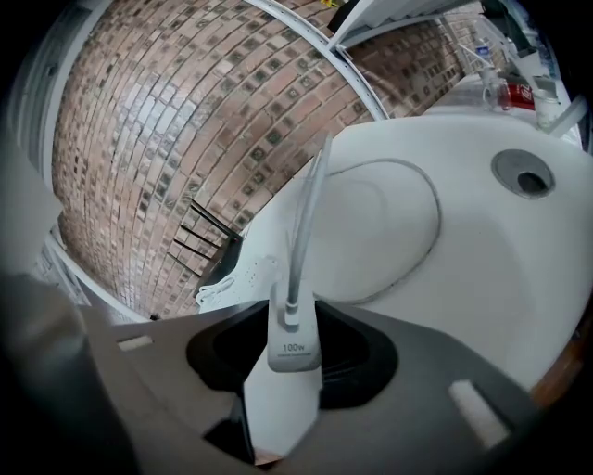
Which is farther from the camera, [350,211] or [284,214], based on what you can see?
[284,214]

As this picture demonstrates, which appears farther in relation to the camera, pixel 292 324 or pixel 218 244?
pixel 218 244

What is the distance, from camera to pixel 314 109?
0.374m

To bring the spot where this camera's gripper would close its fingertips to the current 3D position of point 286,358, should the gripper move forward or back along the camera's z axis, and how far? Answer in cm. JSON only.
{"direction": "back", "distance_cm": 4.0}

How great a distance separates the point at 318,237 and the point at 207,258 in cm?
56.0

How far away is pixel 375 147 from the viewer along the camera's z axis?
206 millimetres

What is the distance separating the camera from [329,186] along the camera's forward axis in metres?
0.248

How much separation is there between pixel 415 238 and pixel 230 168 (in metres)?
0.539

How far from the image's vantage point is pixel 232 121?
0.364 metres

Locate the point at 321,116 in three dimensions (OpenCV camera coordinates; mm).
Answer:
(91, -399, 388)

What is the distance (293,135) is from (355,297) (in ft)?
1.639

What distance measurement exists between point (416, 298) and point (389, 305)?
1.9cm

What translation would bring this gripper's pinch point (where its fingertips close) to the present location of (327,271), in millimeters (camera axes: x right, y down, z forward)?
(41, -14, 35)

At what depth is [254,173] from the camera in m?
0.470

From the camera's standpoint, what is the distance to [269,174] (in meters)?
0.481

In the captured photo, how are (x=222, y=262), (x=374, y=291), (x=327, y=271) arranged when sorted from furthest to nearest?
(x=222, y=262), (x=327, y=271), (x=374, y=291)

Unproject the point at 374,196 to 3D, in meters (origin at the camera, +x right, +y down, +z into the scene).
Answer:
(0.095, -0.045, 0.150)

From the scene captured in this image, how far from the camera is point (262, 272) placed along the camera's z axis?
21.0 cm

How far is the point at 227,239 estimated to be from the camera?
0.458m

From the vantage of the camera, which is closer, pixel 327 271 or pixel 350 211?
pixel 327 271

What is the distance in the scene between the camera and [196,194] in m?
0.475

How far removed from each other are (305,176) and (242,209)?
11.47 inches

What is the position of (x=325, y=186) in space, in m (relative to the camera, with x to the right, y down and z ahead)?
(0.059, -0.090, 0.257)

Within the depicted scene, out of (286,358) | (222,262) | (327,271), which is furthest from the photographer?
(222,262)

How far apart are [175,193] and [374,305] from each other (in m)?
0.690

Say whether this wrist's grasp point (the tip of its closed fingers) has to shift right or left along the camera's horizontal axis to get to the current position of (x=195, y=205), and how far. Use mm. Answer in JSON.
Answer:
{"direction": "left", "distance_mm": 303}

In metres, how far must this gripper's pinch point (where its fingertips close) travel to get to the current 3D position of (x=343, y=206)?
0.140
